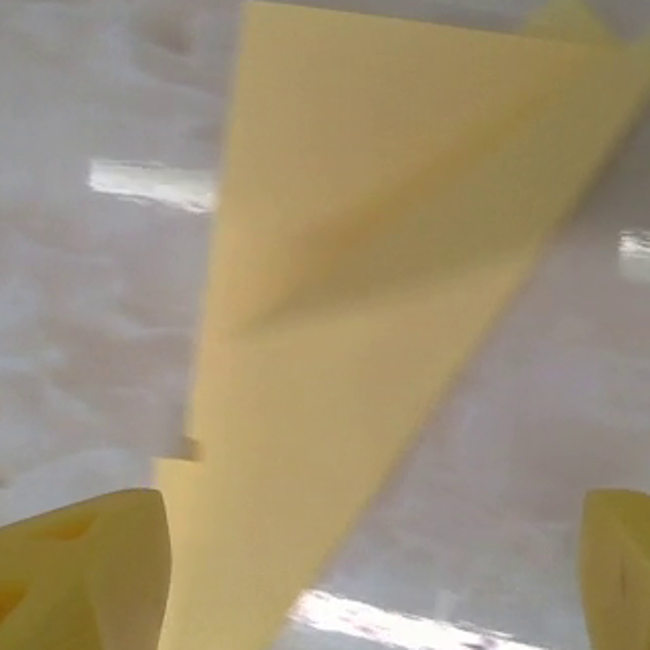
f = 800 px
<question>How far is the yellow paper plane located at x=407, y=157 from the end effector fingertips? In mm, please. Digits only.</question>
<answer>86</answer>
